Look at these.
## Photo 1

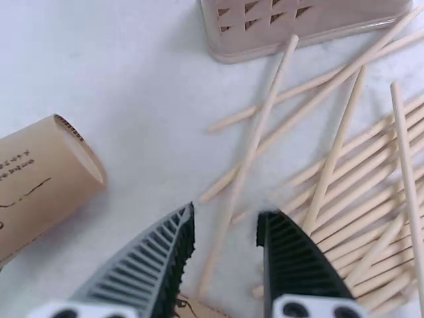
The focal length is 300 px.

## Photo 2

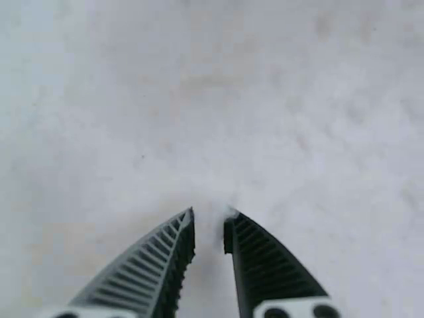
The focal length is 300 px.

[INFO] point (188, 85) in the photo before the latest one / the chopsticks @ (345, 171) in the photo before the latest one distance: 11.3 cm.
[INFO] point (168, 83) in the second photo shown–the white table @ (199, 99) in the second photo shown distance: 1.8 cm.
